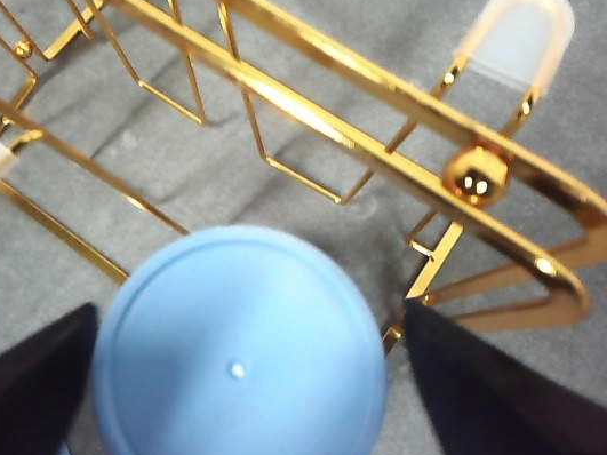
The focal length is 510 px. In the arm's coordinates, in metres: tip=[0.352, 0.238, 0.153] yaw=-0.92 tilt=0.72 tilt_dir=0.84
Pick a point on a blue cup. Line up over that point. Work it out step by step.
Blue cup: pixel (239, 352)
Going straight down, the gripper lands at: (254, 317)
Gap right in the image: about 0.001 m
Gap up in the image: about -0.008 m
Image right, in the arm's axes = (cos(yaw), sin(yaw)) = (cos(-0.92), sin(-0.92)) = (0.606, -0.796)
Image up, in the arm's axes = (-sin(yaw), cos(yaw)) = (0.796, 0.606)
Move = gap right * image right + gap up * image up = 0.001 * (0.606, -0.796) + (-0.008) * (0.796, 0.606) = (-0.006, -0.006) m
Goal = tip + move = (0.352, 0.238) + (-0.006, -0.006) = (0.346, 0.232) m
Length of the move = sqrt((-0.006)^2 + (-0.006)^2) = 0.008 m
Lined up to begin with (within 0.02 m)? 0.008 < 0.02, so yes
